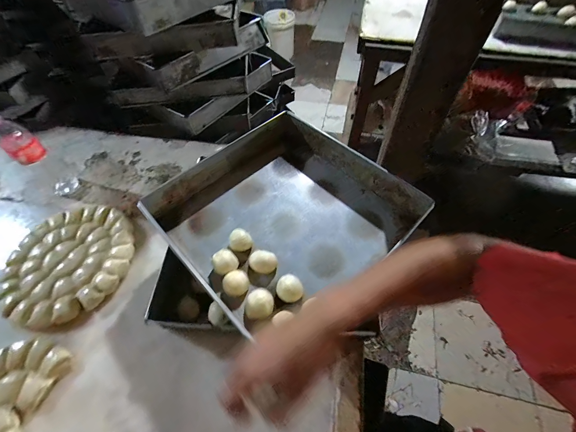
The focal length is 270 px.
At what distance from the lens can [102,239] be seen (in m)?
0.626

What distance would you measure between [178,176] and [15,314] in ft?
1.361

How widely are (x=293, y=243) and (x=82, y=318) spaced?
0.443 m

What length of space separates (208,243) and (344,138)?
140.2 centimetres

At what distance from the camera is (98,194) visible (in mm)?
712

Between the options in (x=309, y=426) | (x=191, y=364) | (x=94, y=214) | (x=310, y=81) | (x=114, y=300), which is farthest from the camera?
(x=310, y=81)

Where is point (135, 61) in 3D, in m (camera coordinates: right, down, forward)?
(-0.393, -0.399, 0.692)

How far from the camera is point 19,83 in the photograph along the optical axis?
1.167m

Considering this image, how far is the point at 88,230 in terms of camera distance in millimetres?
632

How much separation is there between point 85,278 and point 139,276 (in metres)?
0.119

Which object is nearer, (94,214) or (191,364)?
(191,364)

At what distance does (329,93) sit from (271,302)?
90.77 inches

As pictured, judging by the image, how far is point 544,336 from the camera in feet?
0.761

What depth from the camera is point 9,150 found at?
1.984 ft

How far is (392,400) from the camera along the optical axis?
1152 mm

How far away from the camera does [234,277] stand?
48.7 cm

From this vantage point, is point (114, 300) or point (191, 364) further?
point (114, 300)

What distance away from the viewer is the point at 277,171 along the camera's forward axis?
2.148 feet

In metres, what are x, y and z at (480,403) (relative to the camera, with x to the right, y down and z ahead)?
(0.804, 0.782, 1.120)

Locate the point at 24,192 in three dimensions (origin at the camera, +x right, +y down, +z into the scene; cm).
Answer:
(-70.8, -6.2, 72.0)

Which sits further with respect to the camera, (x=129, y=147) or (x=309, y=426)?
(x=129, y=147)

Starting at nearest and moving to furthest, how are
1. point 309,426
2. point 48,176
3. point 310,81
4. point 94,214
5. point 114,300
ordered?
1. point 309,426
2. point 114,300
3. point 94,214
4. point 48,176
5. point 310,81

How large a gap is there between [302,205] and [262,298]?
0.226 meters
